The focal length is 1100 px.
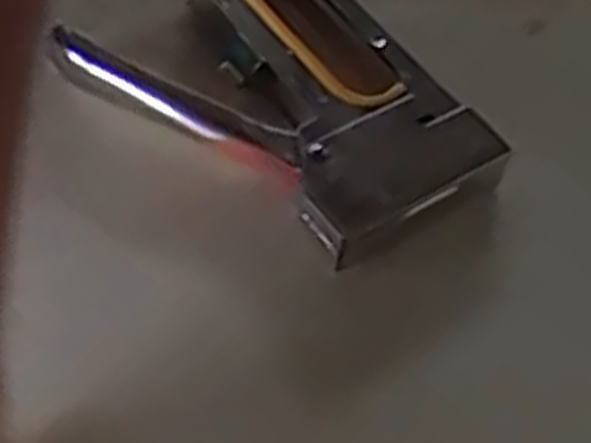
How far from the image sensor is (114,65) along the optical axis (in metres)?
0.428

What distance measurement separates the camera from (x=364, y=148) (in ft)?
1.347

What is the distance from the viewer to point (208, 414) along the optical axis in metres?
0.392

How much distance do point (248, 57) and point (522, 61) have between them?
0.140 m

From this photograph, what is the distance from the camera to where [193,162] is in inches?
16.67

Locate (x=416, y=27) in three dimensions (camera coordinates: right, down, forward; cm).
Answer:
(5.5, -9.0, 51.2)

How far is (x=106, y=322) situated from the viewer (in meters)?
0.394

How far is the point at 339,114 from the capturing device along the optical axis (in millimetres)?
426

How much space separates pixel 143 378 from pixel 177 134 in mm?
97

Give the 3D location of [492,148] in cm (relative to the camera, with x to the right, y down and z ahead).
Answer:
(7.3, -2.8, 41.9)

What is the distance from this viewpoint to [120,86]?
1.410ft

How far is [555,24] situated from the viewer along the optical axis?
1.636ft

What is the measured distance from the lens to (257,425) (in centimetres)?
39.0

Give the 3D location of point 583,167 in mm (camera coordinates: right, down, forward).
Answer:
(127, -25, 502)
